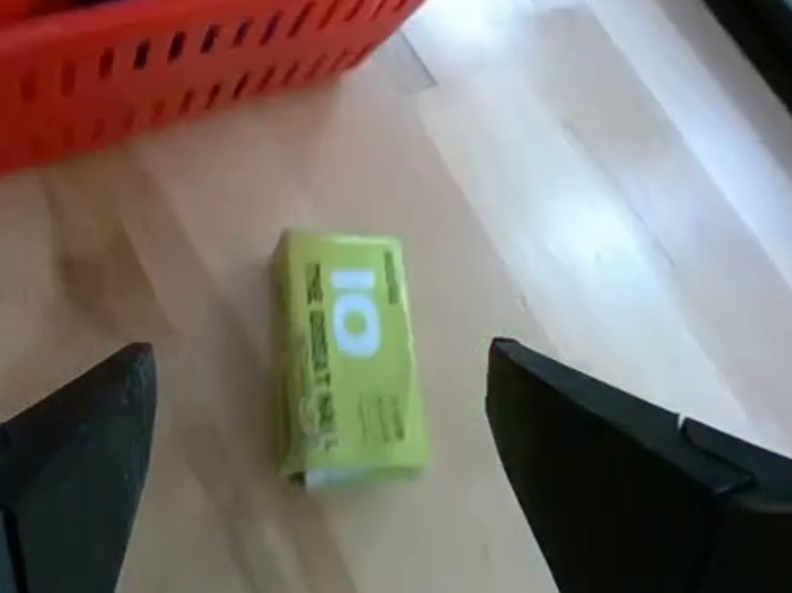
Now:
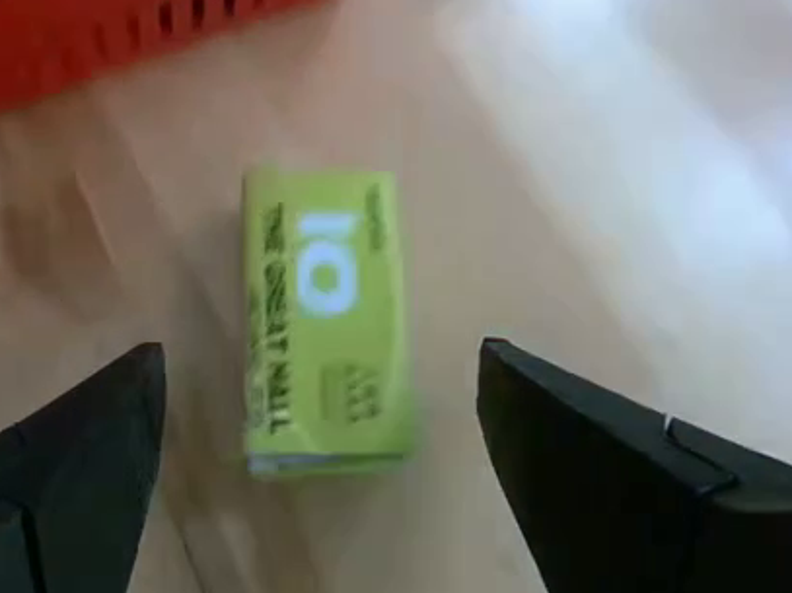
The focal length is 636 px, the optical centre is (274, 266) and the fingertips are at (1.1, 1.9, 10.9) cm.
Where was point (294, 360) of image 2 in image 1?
[336, 392]
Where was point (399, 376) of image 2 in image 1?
[417, 405]
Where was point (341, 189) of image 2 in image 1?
[362, 251]
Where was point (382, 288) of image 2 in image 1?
[400, 335]
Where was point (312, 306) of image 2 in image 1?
[346, 347]
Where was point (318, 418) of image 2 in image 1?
[359, 440]
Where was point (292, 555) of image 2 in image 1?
[328, 560]
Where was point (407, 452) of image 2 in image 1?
[423, 468]
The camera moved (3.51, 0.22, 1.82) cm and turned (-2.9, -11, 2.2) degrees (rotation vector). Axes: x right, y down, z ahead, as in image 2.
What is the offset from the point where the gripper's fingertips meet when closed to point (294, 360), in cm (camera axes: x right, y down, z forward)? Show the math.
In image 1: (336, 392)
Lens distortion: small
Without the rotation = (336, 392) rotated by (2.9, 11, -2.2) degrees = (466, 358)
Disparity in x = 466 - 294 = 172 px
Pixels from centre = 466 - 274 = 192 px
Depth = (focal length * move right - pixels from centre * move ahead) / disparity = (636 * 3.51 - 192 * 1.82) / 172 = (2232.36 - 349.44) / 172 = 1882.92 / 172 = 10.9 cm
Right of the camera = (x - centre x) * depth / focal length = (294 - 274) * 10.9 / 636 = 0.3 cm
Down from the camera = (y - centre y) * depth / focal length = (360 - 266) * 10.9 / 636 = 1.6 cm
Offset = (right, down, depth) - fingertips = (0.3, 1.6, 10.9) - (1.1, 1.9, 10.9) = (-0.8, -0.3, 0.0) cm
Between the fingers? yes
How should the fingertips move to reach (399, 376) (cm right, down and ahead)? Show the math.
In image 1: (417, 405)
Lens distortion: small
Without the rotation = (417, 405) rotated by (2.9, 11, -2.2) degrees = (556, 371)
Disparity in x = 556 - 399 = 157 px
Pixels from centre = 556 - 274 = 282 px
Depth = (focal length * move right - pixels from centre * move ahead) / disparity = (636 * 3.51 - 282 * 1.82) / 157 = (2232.36 - 513.24) / 157 = 1719.12 / 157 = 10.9 cm
Right of the camera = (x - centre x) * depth / focal length = (399 - 274) * 10.9 / 636 = 2.1 cm
Down from the camera = (y - centre y) * depth / focal length = (376 - 266) * 10.9 / 636 = 1.9 cm
Offset = (right, down, depth) - fingertips = (2.1, 1.9, 10.9) - (1.1, 1.9, 10.9) = (1.0, 0.0, 0.0) cm
Between the fingers? yes
